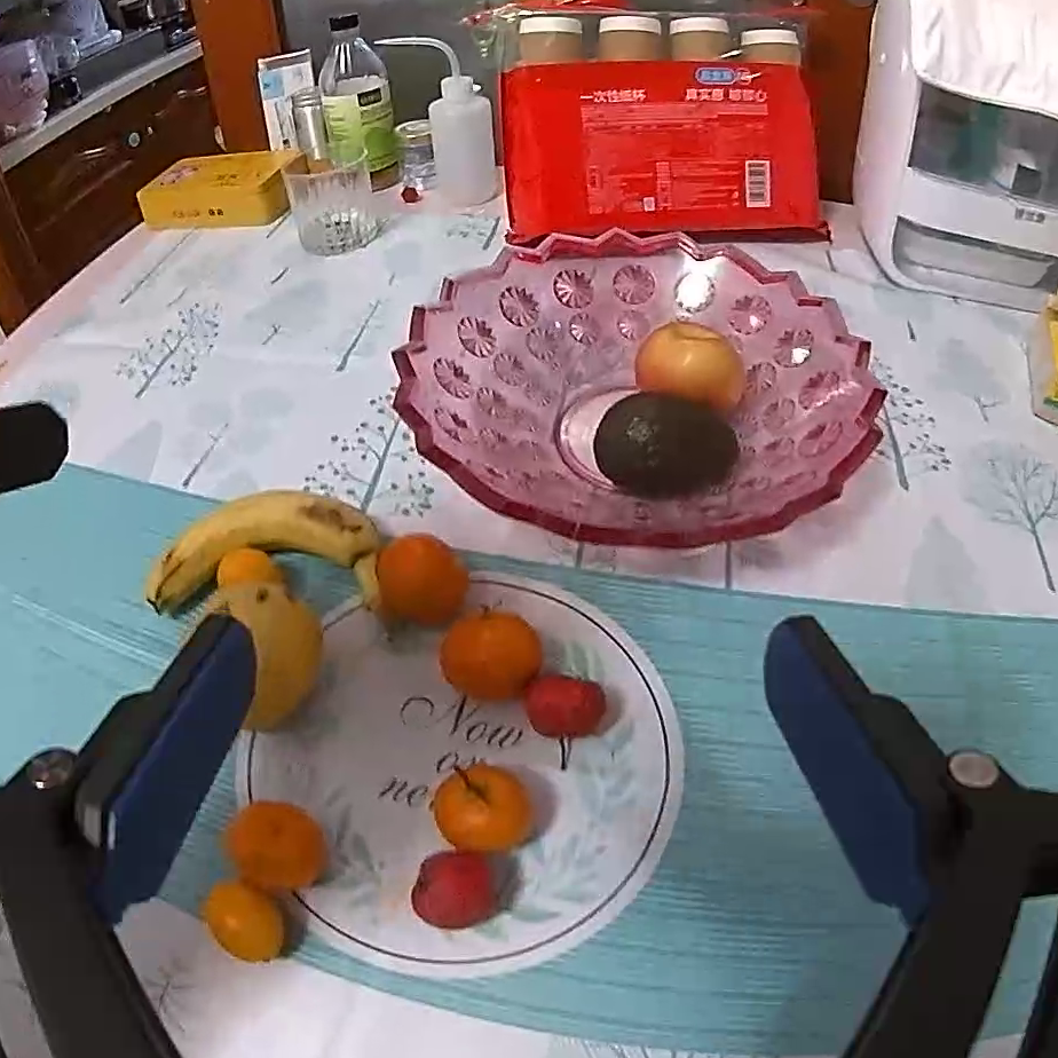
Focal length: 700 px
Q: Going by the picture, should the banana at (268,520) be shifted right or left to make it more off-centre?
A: left
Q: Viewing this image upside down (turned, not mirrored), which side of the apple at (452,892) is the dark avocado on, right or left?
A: left
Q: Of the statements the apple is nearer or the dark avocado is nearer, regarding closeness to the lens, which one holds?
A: the apple is nearer
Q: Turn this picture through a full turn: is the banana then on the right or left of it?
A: left
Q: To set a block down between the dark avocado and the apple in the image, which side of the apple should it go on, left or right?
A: right
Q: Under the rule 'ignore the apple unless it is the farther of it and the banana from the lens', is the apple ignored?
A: yes
